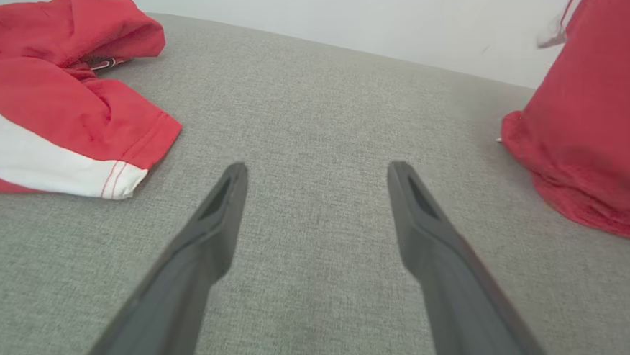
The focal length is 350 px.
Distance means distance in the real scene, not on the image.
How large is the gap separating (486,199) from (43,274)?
0.273m

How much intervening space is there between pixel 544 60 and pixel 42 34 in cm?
73.8

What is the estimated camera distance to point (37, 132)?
221 millimetres

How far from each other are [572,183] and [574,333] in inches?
4.29

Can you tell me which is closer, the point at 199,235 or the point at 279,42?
the point at 199,235

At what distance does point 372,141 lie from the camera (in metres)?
0.278

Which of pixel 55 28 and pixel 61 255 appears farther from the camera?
pixel 55 28

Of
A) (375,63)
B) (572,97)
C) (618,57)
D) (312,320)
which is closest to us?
(312,320)

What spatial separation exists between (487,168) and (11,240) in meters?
0.316

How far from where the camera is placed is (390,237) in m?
0.215

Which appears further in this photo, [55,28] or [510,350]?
[55,28]

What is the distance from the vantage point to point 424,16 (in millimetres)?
598

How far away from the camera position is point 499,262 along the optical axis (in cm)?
21.4

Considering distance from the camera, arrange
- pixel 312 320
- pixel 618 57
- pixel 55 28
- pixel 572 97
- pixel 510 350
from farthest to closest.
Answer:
1. pixel 55 28
2. pixel 572 97
3. pixel 618 57
4. pixel 312 320
5. pixel 510 350

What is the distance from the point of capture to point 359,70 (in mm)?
392

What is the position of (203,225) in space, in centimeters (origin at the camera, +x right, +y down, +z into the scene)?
(-2.6, 1.1, 8.3)

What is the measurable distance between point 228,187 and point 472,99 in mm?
353

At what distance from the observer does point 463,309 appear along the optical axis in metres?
0.068

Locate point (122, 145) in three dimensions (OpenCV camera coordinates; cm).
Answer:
(-12.0, -2.0, 21.7)

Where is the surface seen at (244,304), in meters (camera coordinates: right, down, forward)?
(-0.035, 0.064, 0.178)

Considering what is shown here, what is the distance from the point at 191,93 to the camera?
0.294 meters

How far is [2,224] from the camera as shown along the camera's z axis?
186 millimetres

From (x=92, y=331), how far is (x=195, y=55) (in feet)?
0.902
